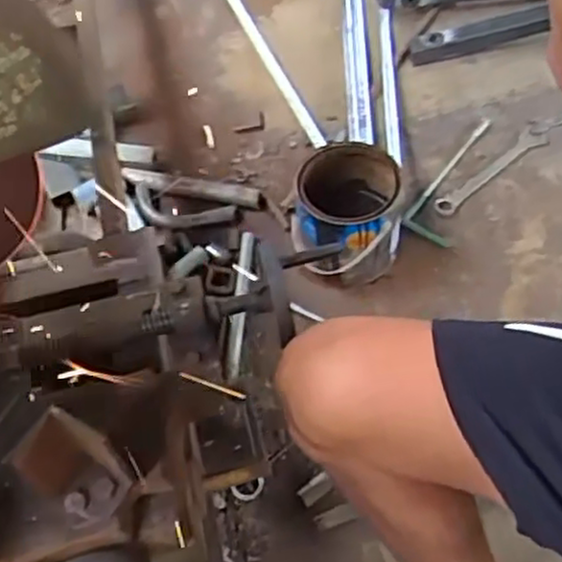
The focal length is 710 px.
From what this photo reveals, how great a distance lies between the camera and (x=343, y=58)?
142.7 centimetres

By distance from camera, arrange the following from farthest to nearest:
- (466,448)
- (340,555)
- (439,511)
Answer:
(340,555)
(439,511)
(466,448)

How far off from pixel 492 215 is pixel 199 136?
1.845 feet

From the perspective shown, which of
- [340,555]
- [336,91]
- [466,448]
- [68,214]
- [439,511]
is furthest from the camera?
[336,91]

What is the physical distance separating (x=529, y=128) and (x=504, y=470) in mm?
907

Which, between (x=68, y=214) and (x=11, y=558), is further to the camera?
(x=68, y=214)

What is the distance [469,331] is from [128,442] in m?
0.30

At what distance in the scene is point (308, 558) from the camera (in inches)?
35.71

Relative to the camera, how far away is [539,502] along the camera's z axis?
52.7cm

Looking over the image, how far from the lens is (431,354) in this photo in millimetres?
537

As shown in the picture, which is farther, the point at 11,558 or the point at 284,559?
the point at 284,559

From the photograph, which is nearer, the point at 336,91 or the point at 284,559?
the point at 284,559

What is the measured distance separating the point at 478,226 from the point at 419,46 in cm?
43.3

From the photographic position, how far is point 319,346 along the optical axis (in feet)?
1.76

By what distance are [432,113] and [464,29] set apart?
0.633ft

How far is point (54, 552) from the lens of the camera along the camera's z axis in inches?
22.39

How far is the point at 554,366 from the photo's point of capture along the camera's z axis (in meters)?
0.53

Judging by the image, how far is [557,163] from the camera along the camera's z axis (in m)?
1.23

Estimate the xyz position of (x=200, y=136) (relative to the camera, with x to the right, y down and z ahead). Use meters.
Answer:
(-0.152, -0.275, 1.350)

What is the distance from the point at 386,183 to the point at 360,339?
0.67m

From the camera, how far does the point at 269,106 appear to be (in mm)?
1386

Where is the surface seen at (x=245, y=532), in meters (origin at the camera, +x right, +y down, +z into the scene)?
(-0.045, 0.329, 0.947)

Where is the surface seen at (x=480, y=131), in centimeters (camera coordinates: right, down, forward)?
(36.6, -27.5, 129.1)
